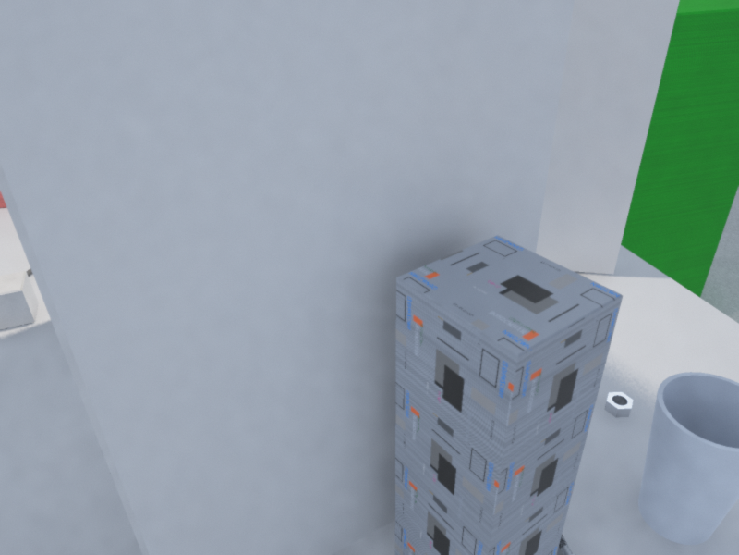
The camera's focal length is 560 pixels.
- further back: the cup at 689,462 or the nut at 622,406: nut
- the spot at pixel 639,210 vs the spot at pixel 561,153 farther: spot at pixel 639,210
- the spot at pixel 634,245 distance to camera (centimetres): 131.1
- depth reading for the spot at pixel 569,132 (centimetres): 58.5
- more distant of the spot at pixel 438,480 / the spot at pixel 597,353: spot at pixel 438,480
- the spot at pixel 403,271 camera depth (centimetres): 29.0
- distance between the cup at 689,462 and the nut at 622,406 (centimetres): 13.6
